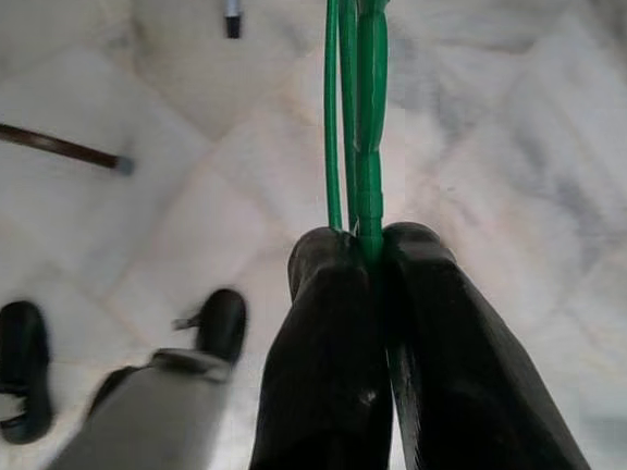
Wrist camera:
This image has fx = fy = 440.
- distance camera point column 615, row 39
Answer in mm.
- Close to 806 mm.
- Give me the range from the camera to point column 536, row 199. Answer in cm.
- Point column 536, row 199 sits about 70.0 cm away.
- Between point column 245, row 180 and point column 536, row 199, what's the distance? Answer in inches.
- The distance is about 17.9 in.
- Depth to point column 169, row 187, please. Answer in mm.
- That's 640 mm.
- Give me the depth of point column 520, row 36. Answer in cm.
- It's roughly 75.4 cm from the lens.
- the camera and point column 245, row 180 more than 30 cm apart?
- Yep.
